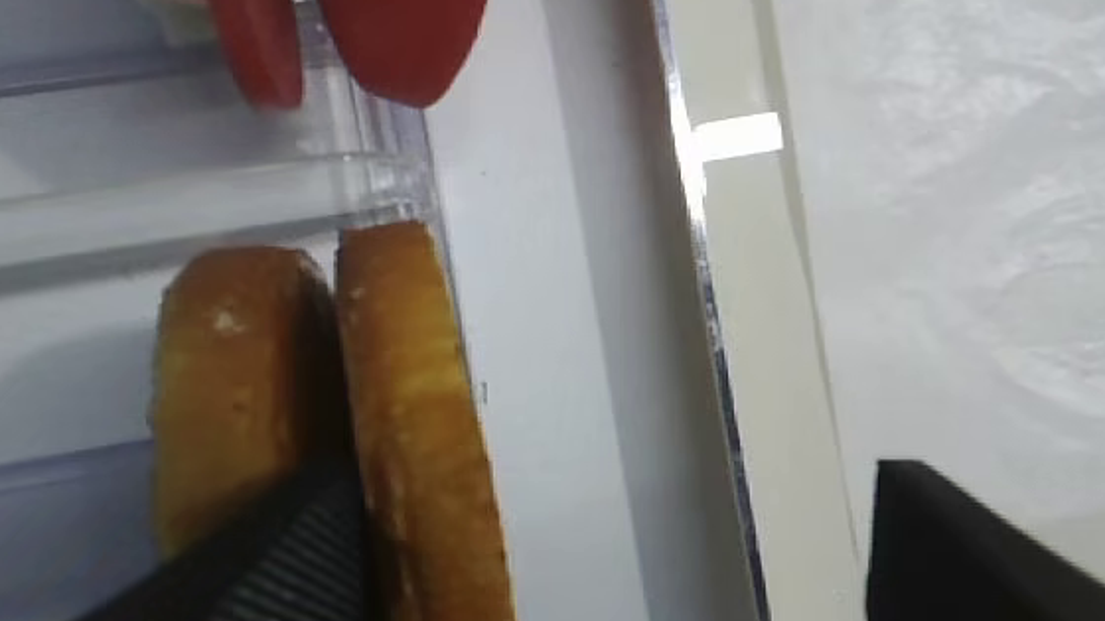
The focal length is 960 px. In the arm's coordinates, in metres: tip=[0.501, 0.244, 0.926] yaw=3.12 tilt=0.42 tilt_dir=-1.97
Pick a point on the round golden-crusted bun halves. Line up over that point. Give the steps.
Round golden-crusted bun halves: at (423, 509)
Where the gripper would land: (538, 430)
Offset right in the picture ≈ -0.024 m
Offset up in the picture ≈ 0.002 m
Picture right, in the arm's axes = (cos(yaw), sin(yaw)) = (cos(3.12), sin(3.12)) = (-1.000, 0.022)
Picture up, in the arm's axes = (-sin(yaw), cos(yaw)) = (-0.022, -1.000)
Move = offset right · picture right + offset up · picture up = -0.024 · (-1.000, 0.022) + 0.002 · (-0.022, -1.000) = (0.024, -0.003) m
Target = tip + move = (0.501, 0.244) + (0.024, -0.003) = (0.525, 0.241) m
Distance to move = √(0.024² + (-0.003)²) = 0.024 m
Lined up to begin with (within 0.02 m)? 0.024 ≥ 0.02, so no
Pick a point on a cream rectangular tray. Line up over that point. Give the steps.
Cream rectangular tray: at (740, 292)
Where the gripper would land: (538, 430)
Offset right in the picture ≈ 0.049 m
Offset up in the picture ≈ 0.033 m
Picture right, in the arm's axes = (cos(yaw), sin(yaw)) = (cos(3.12), sin(3.12)) = (-1.000, 0.022)
Picture up, in the arm's axes = (-sin(yaw), cos(yaw)) = (-0.022, -1.000)
Move = offset right · picture right + offset up · picture up = 0.049 · (-1.000, 0.022) + 0.033 · (-0.022, -1.000) = (-0.050, -0.032) m
Target = tip + move = (0.501, 0.244) + (-0.050, -0.032) = (0.451, 0.212) m
Distance to move = √((-0.050)² + (-0.032)²) = 0.059 m
Lined up to begin with (within 0.02 m)? 0.059 ≥ 0.02, so no
